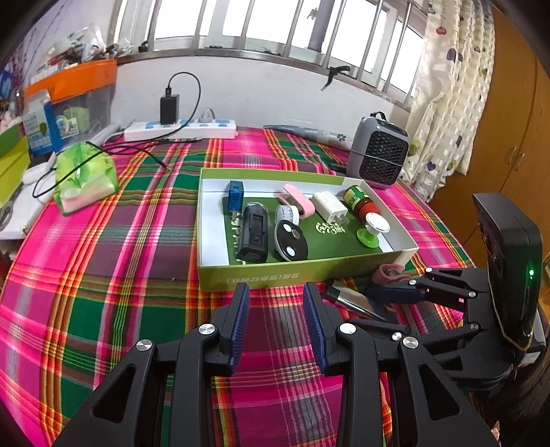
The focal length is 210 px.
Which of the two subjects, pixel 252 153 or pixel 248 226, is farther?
pixel 252 153

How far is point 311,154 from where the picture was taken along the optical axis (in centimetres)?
43.2

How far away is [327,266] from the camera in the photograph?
17.3 centimetres

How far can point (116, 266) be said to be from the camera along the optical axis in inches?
6.13

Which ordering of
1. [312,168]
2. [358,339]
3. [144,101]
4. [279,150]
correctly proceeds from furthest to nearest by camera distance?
1. [144,101]
2. [279,150]
3. [312,168]
4. [358,339]

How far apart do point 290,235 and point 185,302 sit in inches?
4.36

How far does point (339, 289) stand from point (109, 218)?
0.259m

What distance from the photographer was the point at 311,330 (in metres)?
0.091

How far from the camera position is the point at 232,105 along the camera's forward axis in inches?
21.82

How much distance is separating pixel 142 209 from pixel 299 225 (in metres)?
0.189

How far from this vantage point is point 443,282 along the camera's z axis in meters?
0.149

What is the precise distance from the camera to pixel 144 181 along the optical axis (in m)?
0.253

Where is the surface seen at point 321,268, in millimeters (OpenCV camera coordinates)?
(40, 28, 173)

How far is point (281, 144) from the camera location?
1.472 feet

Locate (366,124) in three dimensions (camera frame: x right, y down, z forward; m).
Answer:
(0.158, -0.189, 0.305)

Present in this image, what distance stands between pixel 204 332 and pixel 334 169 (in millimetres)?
391

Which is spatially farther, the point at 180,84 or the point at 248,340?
the point at 180,84

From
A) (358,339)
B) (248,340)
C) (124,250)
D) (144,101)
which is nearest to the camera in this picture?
(358,339)

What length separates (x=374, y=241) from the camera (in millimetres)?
246

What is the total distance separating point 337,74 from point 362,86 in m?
0.114

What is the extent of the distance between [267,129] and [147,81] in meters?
0.409

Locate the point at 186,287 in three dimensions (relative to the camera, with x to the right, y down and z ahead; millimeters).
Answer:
(-73, 45, 161)

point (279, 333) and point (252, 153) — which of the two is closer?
point (279, 333)
